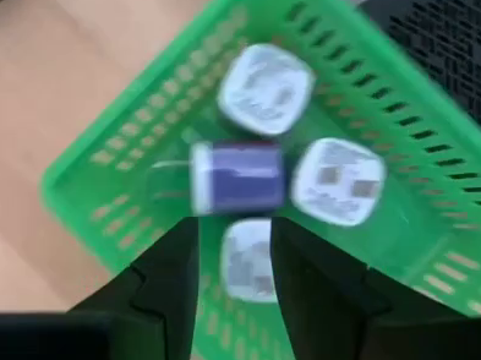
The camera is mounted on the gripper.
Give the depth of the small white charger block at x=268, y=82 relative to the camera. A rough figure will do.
6 inches
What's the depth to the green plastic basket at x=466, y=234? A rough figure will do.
7 inches
